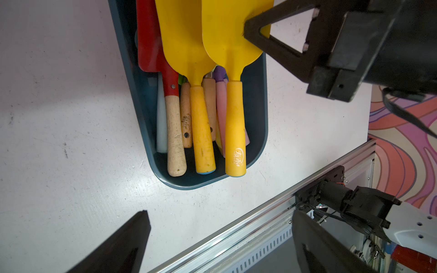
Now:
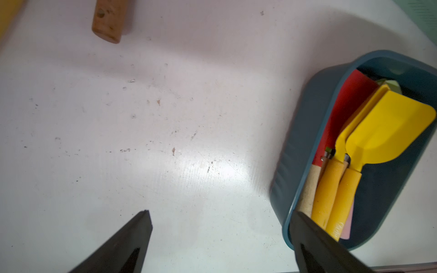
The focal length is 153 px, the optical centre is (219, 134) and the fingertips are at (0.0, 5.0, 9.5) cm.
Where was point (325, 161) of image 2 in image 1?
[178, 88]
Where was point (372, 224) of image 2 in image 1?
[258, 130]
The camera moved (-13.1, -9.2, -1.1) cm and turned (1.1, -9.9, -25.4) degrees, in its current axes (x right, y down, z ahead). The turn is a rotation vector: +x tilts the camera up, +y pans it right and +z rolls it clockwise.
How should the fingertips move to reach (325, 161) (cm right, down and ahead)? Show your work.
In image 1: (178, 88)
Lens distortion: small
Without the rotation = (178, 88) rotated by (-1.1, 9.9, 25.4) degrees = (227, 85)
Shift in x = 227 - 325 = -98 px
Pixels from centre = 227 - 219 = 8 px
Depth = (focal length * move right - pixels from centre * move ahead) / shift = (153 * (-13.1) - 8 * (-1.1)) / (-98) = (-2004.3 - (-8.8)) / (-98) = -1995.5 / (-98) = 20.4 cm
Right of the camera ≈ 14.2 cm
Down from the camera ≈ 3.4 cm
Offset = (right, down, depth) - fingertips = (14.2, 3.4, 20.4) - (0.0, 5.0, 9.5) = (14.2, -1.6, 10.9) cm
Would closing now pinch that exact spot? no
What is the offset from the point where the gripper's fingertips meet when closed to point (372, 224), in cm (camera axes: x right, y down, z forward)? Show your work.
In image 1: (258, 130)
Lens distortion: small
Without the rotation = (258, 130) rotated by (-1.1, 9.9, 25.4) degrees = (284, 157)
Shift in x = 284 - 372 = -88 px
Pixels from centre = 284 - 219 = 65 px
Depth = (focal length * move right - pixels from centre * move ahead) / shift = (153 * (-13.1) - 65 * (-1.1)) / (-88) = (-2004.3 - (-71.5)) / (-88) = -1932.8 / (-88) = 22.0 cm
Right of the camera ≈ 22.2 cm
Down from the camera ≈ 12.3 cm
Offset = (right, down, depth) - fingertips = (22.2, 12.3, 22.0) - (0.0, 5.0, 9.5) = (22.2, 7.3, 12.5) cm
Would closing now pinch that exact spot? no
